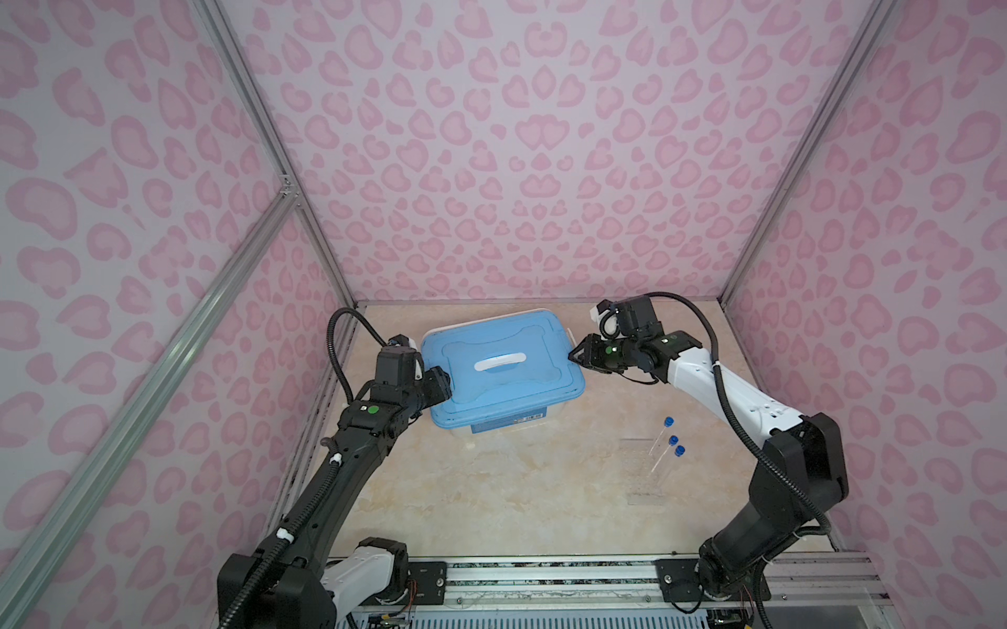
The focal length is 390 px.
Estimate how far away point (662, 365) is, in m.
0.621
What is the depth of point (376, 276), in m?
1.191
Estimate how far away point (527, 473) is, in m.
0.891
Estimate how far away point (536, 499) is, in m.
0.853
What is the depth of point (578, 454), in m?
0.919
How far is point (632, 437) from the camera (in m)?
0.944
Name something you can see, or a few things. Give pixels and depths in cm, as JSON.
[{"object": "clear test tube rack", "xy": [653, 490], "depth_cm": 85.8}, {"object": "diagonal aluminium frame bar", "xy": [233, 272], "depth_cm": 73.7}, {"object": "clear plastic pipette", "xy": [500, 451], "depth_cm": 92.3}]
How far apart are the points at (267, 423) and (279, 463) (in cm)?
11.4
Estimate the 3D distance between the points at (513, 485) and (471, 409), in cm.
21.9
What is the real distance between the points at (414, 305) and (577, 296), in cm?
52.0
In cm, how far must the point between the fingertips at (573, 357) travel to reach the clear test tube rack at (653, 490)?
33.9
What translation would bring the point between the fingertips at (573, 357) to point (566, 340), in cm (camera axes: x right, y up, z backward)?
-1.0, 3.6, -5.3
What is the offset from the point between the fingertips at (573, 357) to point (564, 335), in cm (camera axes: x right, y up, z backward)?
-1.3, 5.0, -5.6
